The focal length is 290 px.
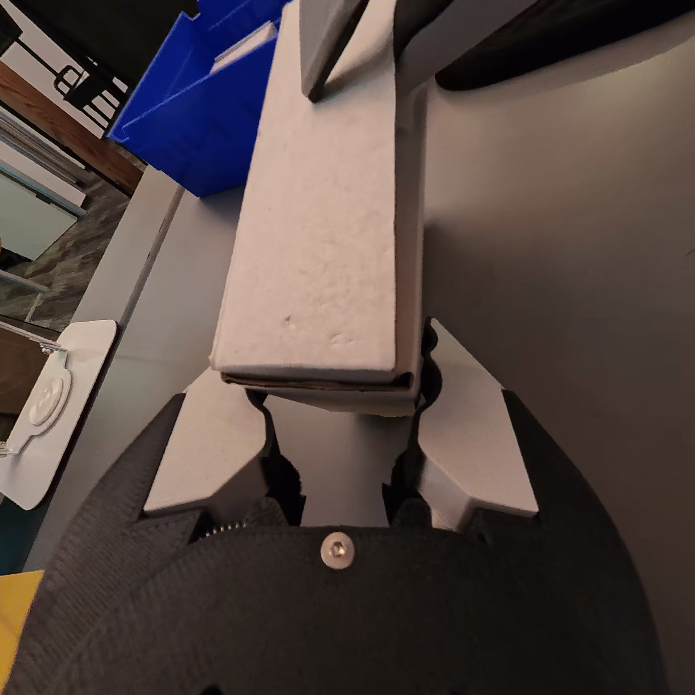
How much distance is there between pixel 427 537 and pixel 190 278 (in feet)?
1.19

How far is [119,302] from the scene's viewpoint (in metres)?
0.40

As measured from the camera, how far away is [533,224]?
0.18 m

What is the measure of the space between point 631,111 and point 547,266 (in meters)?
0.11

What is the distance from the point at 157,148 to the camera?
32.1 centimetres

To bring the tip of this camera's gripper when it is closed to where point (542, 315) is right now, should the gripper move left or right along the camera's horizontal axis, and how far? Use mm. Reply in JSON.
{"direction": "right", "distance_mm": 106}

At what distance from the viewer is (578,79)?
7.77 inches

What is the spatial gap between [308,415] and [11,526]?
0.40 metres

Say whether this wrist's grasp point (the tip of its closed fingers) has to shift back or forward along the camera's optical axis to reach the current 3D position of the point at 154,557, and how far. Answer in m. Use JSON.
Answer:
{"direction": "back", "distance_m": 0.100}

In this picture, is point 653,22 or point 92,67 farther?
point 92,67

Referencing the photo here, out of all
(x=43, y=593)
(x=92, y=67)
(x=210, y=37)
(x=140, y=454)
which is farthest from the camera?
(x=92, y=67)

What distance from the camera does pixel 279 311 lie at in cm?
7.1

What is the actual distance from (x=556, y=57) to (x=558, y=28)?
0.050 ft

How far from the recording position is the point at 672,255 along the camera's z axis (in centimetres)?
14.1

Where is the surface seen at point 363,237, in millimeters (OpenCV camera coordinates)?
(4, -26, 68)

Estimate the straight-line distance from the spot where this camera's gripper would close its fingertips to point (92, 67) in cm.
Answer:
210.4

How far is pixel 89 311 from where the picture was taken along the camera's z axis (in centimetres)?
43.5

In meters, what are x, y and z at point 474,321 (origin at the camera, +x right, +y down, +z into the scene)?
(0.075, -0.016, 0.173)

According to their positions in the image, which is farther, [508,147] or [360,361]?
[508,147]

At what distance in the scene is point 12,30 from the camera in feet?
5.77

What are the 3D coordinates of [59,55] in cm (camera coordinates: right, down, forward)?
(-314.1, -319.2, 318.4)

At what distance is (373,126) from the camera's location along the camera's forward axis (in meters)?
0.07

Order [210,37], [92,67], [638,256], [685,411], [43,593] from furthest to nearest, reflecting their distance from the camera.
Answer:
[92,67]
[210,37]
[638,256]
[685,411]
[43,593]

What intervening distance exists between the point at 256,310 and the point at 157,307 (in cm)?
34.4

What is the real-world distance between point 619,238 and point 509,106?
138mm

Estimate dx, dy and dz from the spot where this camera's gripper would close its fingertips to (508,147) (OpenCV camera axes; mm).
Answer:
(113, -126, 51)

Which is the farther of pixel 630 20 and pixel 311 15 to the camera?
pixel 630 20
